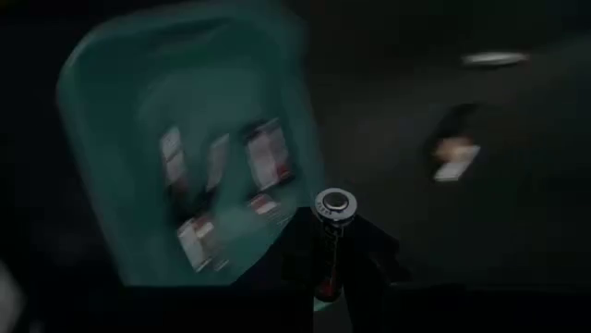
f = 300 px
Question: Find the distance between the dark battery located at (x=328, y=235) and the camera. [cm]
Answer: 8.7

Question: Depth of pixel (x=396, y=105) minus depth of pixel (x=186, y=58) (cm)?
Answer: 3.7

Question: How far is pixel (x=99, y=228) from where the picture was taken (cm)?
Answer: 18.8

Question: How far is it from pixel (x=186, y=58) over to the dark battery located at (x=328, y=235) (cm)?
Answer: 15.8

Question: Are the camera and pixel (x=127, y=166) separated by more than 9.1 cm?
Answer: yes

Question: How far away does pixel (x=434, y=19) sit from the point where this was shot (cm)?
Answer: 22.8

Question: camera to pixel (x=236, y=274) distance pls
[cm]
Answer: 20.2

